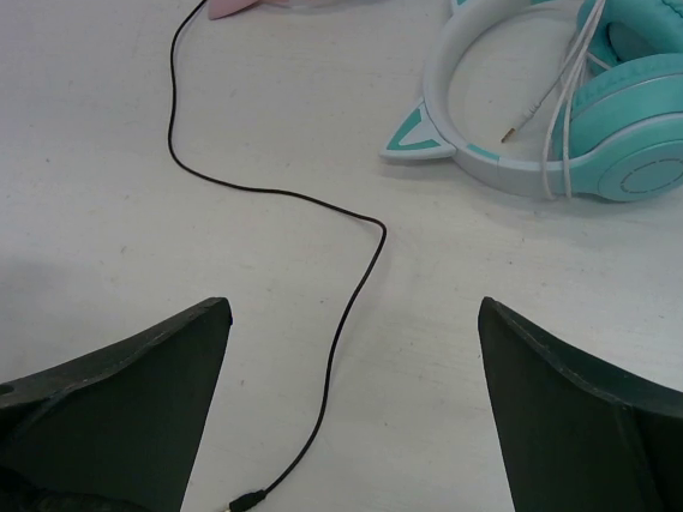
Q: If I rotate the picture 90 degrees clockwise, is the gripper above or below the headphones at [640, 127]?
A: Above.
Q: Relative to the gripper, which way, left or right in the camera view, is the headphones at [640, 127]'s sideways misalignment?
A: Right.
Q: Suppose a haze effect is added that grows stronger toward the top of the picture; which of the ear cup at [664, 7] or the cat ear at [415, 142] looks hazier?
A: The ear cup.
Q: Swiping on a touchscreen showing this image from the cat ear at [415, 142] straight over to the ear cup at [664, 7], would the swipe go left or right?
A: Right.
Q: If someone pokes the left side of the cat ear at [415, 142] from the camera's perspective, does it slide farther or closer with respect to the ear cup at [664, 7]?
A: Closer.
